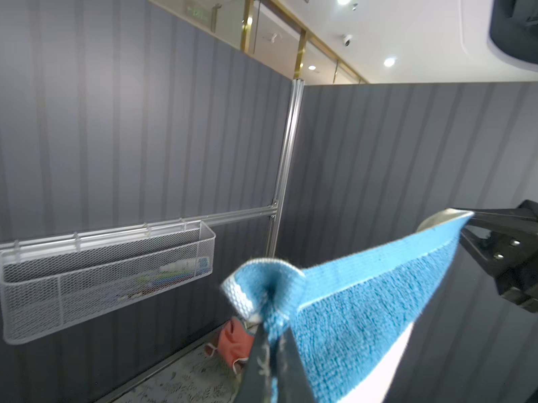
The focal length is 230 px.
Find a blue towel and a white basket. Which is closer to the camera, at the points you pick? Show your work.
Blue towel: at (349, 303), depth ≈ 12.5 cm
White basket: at (65, 281), depth ≈ 39.4 cm
Compare the depths: 12.5 < 39.4
Answer: blue towel
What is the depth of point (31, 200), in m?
0.426
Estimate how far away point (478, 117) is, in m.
0.560
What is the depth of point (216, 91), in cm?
64.1
